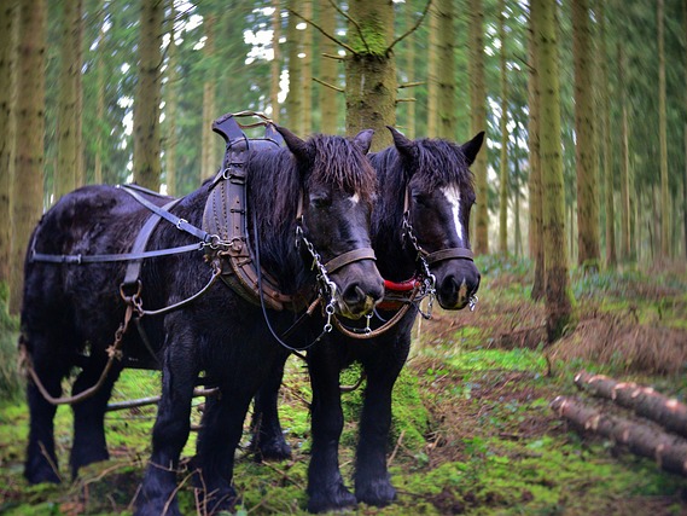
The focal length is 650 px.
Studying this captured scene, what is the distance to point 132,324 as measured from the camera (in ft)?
13.8

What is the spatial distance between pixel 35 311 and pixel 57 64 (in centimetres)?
1112

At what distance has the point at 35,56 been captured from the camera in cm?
731

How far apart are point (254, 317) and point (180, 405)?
65 cm

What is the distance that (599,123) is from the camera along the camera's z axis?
19943 mm

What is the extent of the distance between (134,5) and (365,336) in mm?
8854

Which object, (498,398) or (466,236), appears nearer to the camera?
(466,236)

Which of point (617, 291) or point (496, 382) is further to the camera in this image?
point (617, 291)

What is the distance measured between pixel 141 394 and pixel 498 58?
38.6ft

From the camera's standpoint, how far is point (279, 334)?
3.86 m

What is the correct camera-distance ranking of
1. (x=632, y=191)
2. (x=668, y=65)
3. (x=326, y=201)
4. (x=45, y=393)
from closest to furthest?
(x=326, y=201)
(x=45, y=393)
(x=668, y=65)
(x=632, y=191)

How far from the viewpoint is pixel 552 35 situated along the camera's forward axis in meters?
8.09

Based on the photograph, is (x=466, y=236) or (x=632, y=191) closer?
(x=466, y=236)

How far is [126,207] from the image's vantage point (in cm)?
474

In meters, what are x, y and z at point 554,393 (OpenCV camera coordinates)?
(1.70, 1.09, 5.21)

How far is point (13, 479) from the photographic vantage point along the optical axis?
13.3ft

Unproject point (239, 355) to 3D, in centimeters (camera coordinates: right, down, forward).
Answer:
(-62, 58, 383)

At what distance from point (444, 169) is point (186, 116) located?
68.8 feet

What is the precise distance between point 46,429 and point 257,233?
2.30 meters

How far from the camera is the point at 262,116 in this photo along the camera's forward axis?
14.5 feet

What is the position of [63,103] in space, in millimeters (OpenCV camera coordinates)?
(-5098, -2812, 11699)

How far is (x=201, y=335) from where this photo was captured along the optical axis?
3.71 metres

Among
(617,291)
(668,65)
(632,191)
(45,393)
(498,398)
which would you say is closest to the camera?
(45,393)
